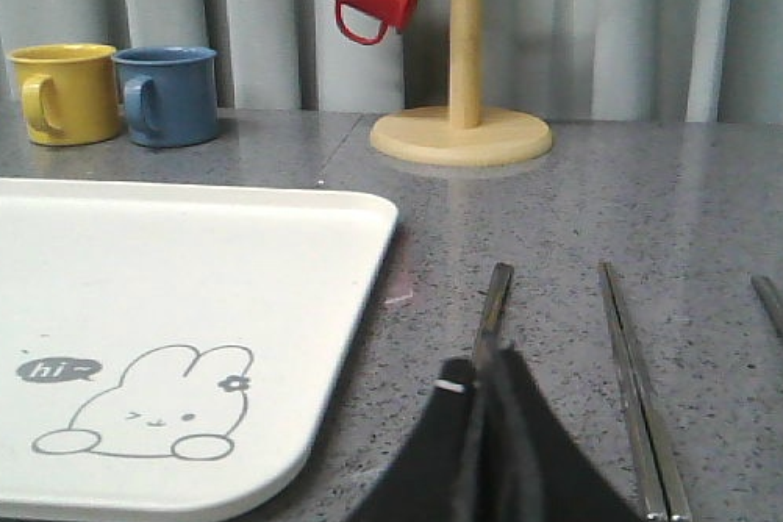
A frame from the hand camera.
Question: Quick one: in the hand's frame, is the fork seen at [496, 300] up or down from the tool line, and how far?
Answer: 10 centimetres down.

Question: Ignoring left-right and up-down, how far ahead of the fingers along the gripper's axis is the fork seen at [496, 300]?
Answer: 23 centimetres.

